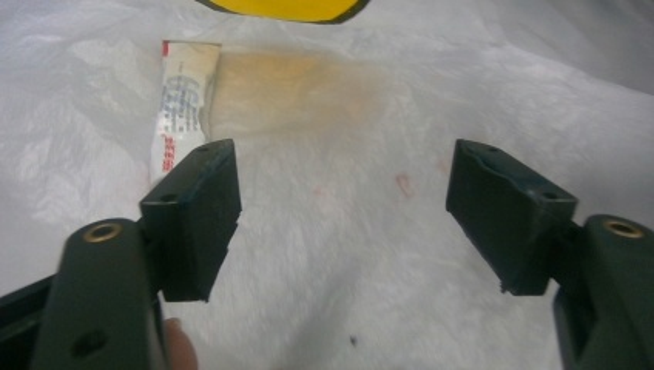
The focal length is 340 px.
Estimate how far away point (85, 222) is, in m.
0.129
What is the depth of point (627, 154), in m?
0.219
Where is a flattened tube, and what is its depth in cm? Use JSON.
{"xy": [182, 104], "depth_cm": 15.8}
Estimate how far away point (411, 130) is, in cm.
19.3
